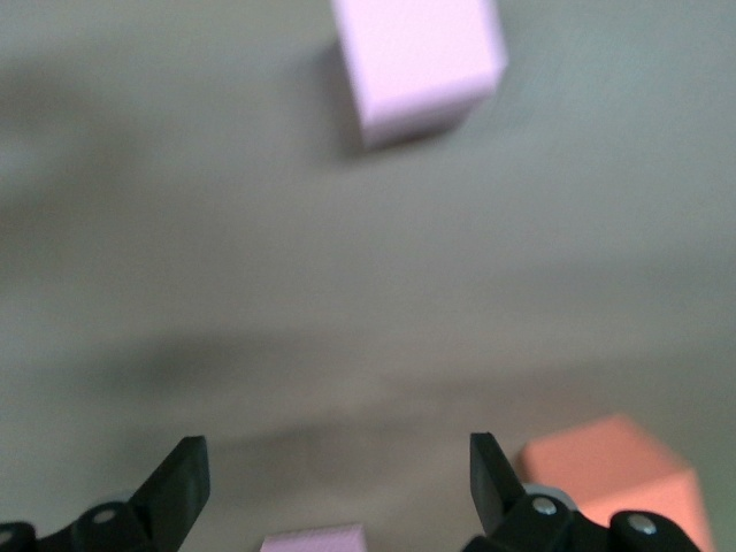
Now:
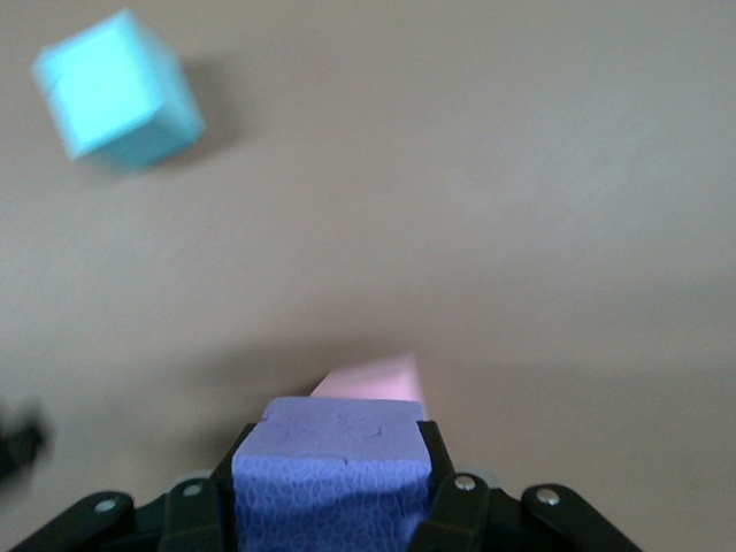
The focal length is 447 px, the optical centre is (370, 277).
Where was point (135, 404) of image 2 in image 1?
[75, 91]
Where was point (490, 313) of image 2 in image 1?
out of view
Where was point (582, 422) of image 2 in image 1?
[662, 84]
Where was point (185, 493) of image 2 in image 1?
on the gripper
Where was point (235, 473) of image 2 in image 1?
on the gripper
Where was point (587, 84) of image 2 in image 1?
out of view
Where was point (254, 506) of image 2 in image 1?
moved
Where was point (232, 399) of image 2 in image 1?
[213, 75]
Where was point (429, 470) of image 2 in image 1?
on the gripper
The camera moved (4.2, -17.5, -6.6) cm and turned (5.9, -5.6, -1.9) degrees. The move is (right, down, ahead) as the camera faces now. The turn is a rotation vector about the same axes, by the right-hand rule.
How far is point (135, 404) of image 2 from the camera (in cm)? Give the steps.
In image 1: (75, 91)
Lens distortion: small
Corrected for the turn = (75, 91) rotated by (-5.9, 5.6, 1.9) degrees = (148, 143)
Shift in y = 143 − 404 = -261 px
Pixels from centre = 143 − 277 = -134 px
Depth = (focal length × move down − pixels from centre × move ahead) ÷ shift = (447 × (-17.5) − (-134) × (-6.6)) ÷ (-261) = (-7822.5 − 884.4) ÷ (-261) = -8706.9 ÷ (-261) = 33.4 cm
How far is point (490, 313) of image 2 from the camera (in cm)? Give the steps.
In image 1: out of view, so can't triangulate
Depth by eye ≈ 30.4 cm
